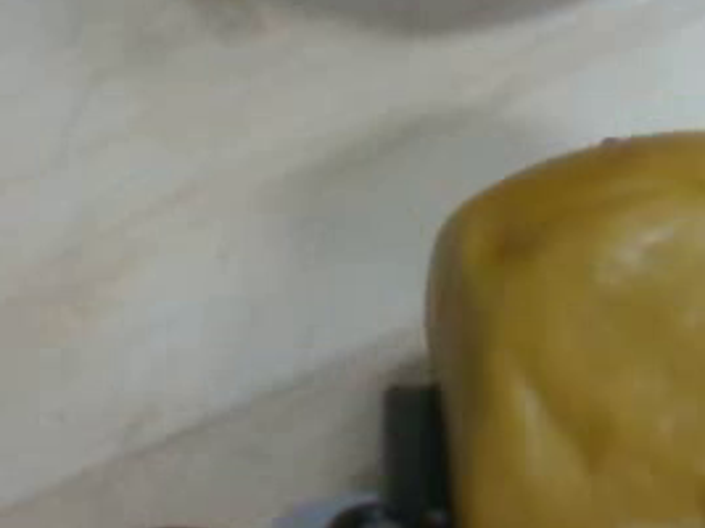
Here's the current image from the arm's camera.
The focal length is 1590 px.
(1) Where along the depth axis is the spot at pixel x=394, y=307, counting from the camera?
Solution: approximately 0.228 m
(2) What's the depth of the spot at pixel x=196, y=320 in this frame?
Solution: approximately 0.226 m
(3) how far the spot at pixel x=423, y=336 from the spot at pixel x=281, y=151
Solution: approximately 0.034 m
(4) Please give distance of the spot at pixel x=80, y=215 from the spot at pixel x=291, y=381.
Solution: approximately 0.039 m
(5) From the spot at pixel x=394, y=307, how far is the spot at pixel x=77, y=83?
Solution: approximately 0.057 m
(6) please estimate depth for the spot at pixel x=80, y=215
Solution: approximately 0.229 m
